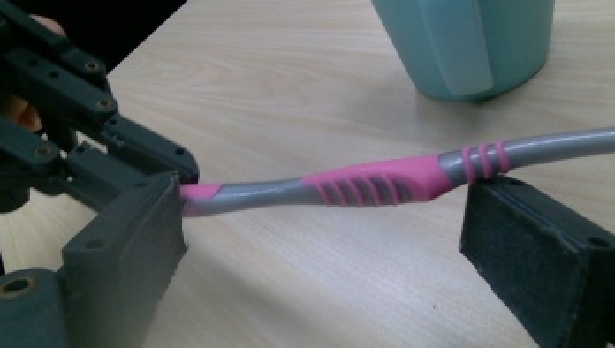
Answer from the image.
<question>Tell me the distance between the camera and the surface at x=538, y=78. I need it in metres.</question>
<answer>From the lens, the surface at x=538, y=78 is about 0.193 metres away.</answer>
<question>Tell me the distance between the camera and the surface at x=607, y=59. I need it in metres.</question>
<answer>From the lens, the surface at x=607, y=59 is about 0.182 metres away.</answer>
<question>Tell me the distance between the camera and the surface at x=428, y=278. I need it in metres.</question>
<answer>From the lens, the surface at x=428, y=278 is about 0.154 metres away.</answer>
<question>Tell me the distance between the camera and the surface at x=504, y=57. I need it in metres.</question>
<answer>From the lens, the surface at x=504, y=57 is about 0.178 metres away.</answer>
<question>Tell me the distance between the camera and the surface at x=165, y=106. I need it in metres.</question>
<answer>From the lens, the surface at x=165, y=106 is about 0.378 metres away.</answer>
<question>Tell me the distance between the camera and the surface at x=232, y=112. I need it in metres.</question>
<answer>From the lens, the surface at x=232, y=112 is about 0.308 metres away.</answer>
